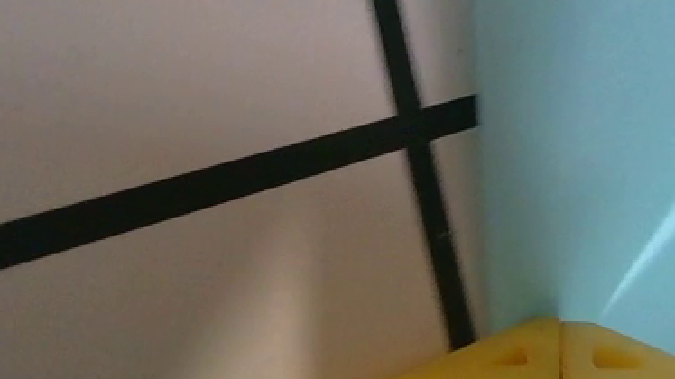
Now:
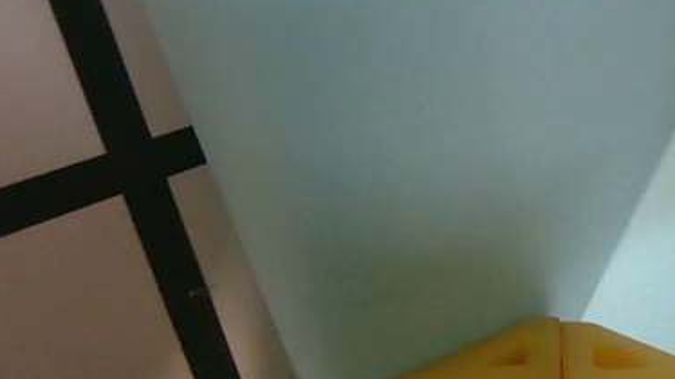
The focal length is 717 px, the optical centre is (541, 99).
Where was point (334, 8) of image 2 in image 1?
[560, 15]
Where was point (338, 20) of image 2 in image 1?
[562, 26]
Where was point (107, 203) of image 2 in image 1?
[391, 155]
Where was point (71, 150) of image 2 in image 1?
[371, 112]
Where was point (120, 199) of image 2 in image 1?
[403, 151]
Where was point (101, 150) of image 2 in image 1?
[393, 113]
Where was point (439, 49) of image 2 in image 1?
[633, 56]
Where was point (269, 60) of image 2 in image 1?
[511, 54]
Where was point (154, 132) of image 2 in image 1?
[426, 103]
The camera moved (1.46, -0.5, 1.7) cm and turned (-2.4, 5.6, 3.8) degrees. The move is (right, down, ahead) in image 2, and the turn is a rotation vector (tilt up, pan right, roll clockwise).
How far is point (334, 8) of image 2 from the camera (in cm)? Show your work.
In image 1: (560, 15)
Lens distortion: small
Corrected for the turn = (560, 15) rotated by (2.4, -5.6, -3.8) degrees = (483, -15)
Parallax in x = 483 − 334 = 149 px
Pixels from centre = 483 − 541 = -58 px
Depth = (focal length × move right − pixels from centre × move ahead) / parallax = (717 × 1.46 − (-58) × 1.7) / 149 = (1046.82 − (-98.6)) / 149 = 1145.42 / 149 = 7.7 cm
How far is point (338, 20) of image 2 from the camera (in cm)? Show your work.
In image 1: (562, 26)
Lens distortion: small
Corrected for the turn = (562, 26) rotated by (2.4, -5.6, -3.8) degrees = (486, -4)
Parallax in x = 486 − 338 = 148 px
Pixels from centre = 486 − 541 = -55 px
Depth = (focal length × move right − pixels from centre × move ahead) / parallax = (717 × 1.46 − (-55) × 1.7) / 148 = (1046.82 − (-93.5)) / 148 = 1140.32 / 148 = 7.7 cm
